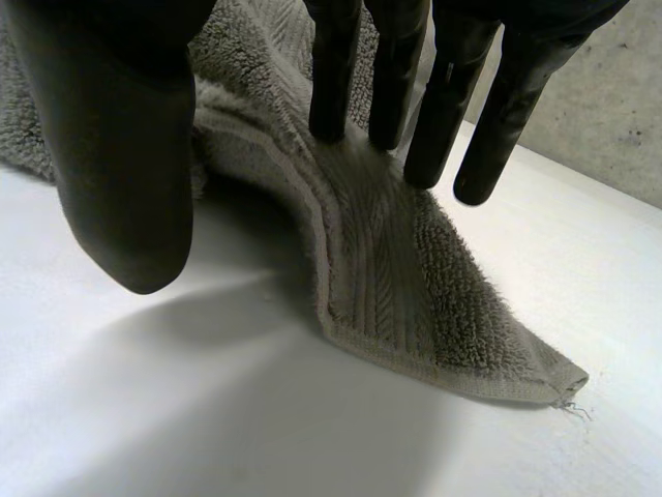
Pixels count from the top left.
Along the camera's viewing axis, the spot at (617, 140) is 22.4 in out.
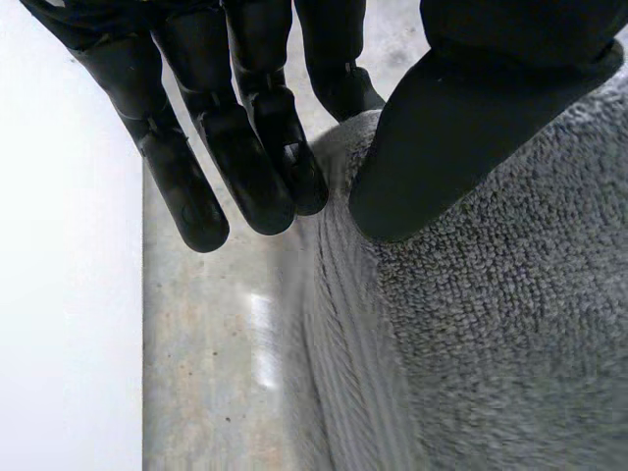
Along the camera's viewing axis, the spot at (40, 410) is 15.0 in out.
